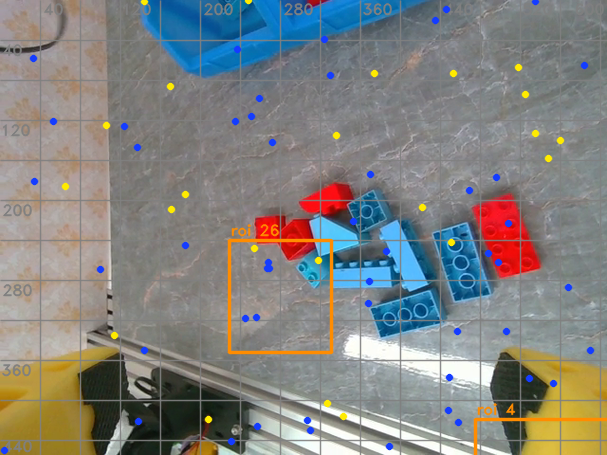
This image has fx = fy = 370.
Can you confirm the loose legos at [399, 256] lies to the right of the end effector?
yes
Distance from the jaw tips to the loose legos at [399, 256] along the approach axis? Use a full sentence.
In the gripper's forward direction, the gap from the tips to the loose legos at [399, 256] measures 0.221 m.
